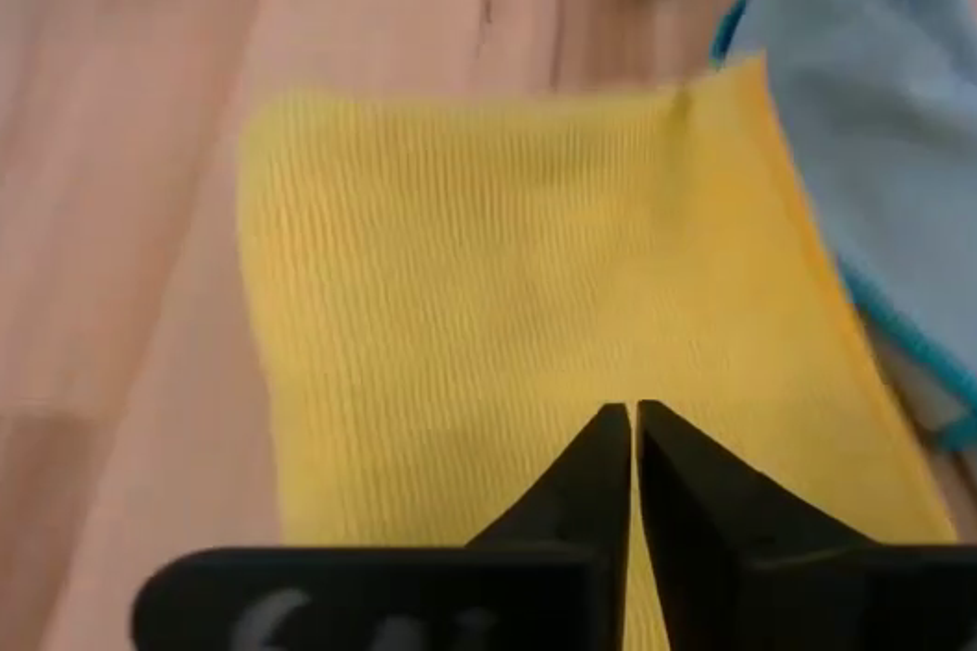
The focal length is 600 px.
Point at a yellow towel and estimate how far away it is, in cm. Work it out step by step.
Pixel: (524, 261)
Endpoints: (259, 344), (846, 301)
Size in pixels = √((846 - 259)² + (344 - 301)²) = 589 px
Actual size ≈ 15.0 cm
Distance = focal length · actual size / size in pixels = 600 · 15.0 / 589 = 15.3 cm
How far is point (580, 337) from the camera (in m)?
0.159
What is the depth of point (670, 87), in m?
0.181
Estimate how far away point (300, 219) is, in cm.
14.0
